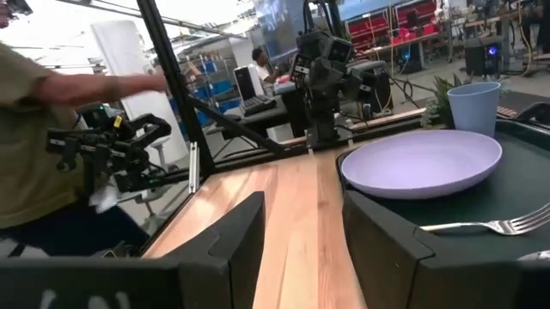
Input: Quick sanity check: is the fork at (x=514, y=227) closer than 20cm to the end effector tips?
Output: no
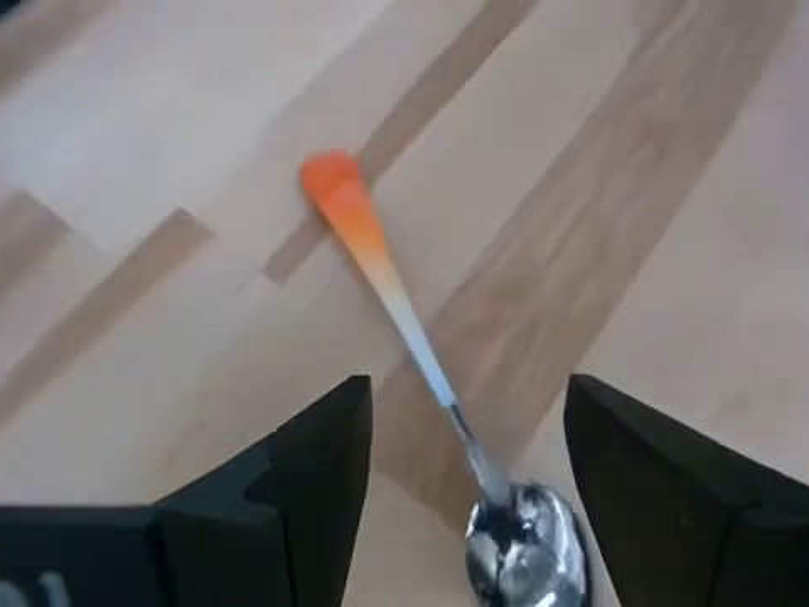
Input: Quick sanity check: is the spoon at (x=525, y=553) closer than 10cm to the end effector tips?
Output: yes
